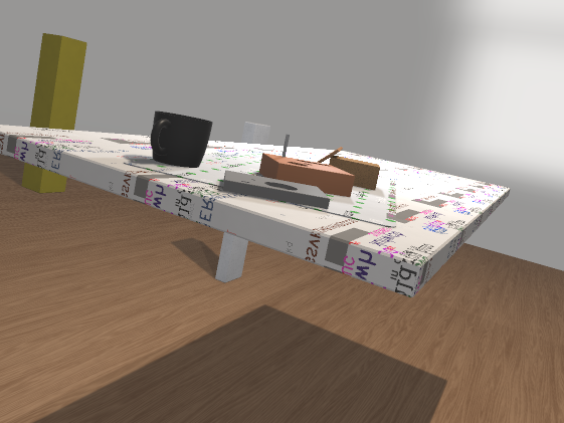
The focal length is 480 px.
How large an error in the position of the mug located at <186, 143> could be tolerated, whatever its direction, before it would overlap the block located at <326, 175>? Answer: 8.8 cm.
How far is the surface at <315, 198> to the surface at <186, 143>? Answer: 19.4 cm.
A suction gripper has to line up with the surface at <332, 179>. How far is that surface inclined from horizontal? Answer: 90°.
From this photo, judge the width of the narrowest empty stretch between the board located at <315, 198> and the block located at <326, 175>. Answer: 2.8 cm.
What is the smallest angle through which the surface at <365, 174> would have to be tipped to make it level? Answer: 90°.
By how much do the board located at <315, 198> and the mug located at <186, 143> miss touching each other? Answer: 6.3 cm.
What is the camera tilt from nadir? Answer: 79°.
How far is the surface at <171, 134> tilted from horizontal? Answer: 85°.
